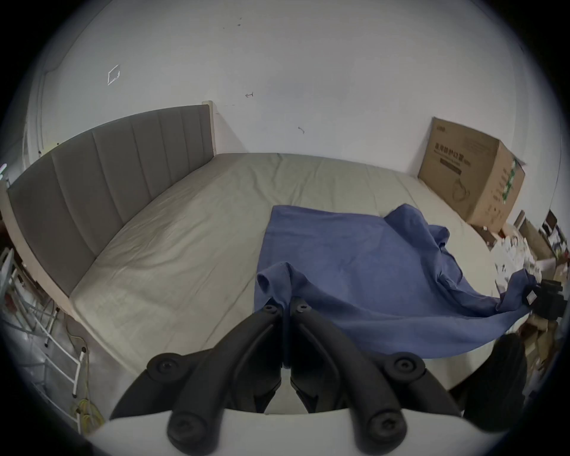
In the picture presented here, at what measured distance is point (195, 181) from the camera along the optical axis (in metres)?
0.660

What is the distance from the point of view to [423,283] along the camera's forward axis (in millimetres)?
280

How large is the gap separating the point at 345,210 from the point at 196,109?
0.919 m

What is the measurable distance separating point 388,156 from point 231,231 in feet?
3.703

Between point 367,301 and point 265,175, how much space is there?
2.022ft

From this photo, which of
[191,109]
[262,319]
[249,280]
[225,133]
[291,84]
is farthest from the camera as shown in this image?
[225,133]

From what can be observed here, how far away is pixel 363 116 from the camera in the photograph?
0.826 metres

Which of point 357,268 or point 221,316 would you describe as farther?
point 357,268

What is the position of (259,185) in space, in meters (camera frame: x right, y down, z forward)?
(-0.094, -0.162, 0.613)

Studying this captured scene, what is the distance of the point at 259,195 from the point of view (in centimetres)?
55.4

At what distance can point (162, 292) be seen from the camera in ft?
0.837

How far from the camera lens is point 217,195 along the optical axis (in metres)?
0.547

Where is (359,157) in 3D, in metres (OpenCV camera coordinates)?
(0.494, -0.474, 0.998)

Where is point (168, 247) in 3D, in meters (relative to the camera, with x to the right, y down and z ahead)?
(-0.284, 0.047, 0.348)

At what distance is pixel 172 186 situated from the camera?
62.1 cm

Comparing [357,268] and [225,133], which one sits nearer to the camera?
[357,268]

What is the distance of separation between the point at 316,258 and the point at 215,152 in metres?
1.074

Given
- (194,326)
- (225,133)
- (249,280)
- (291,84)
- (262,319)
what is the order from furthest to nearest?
(225,133)
(291,84)
(249,280)
(194,326)
(262,319)

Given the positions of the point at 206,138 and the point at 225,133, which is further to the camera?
the point at 225,133

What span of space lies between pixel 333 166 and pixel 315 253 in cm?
66.9

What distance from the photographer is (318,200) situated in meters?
0.539

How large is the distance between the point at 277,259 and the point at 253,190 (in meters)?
0.327

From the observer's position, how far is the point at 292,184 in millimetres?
630
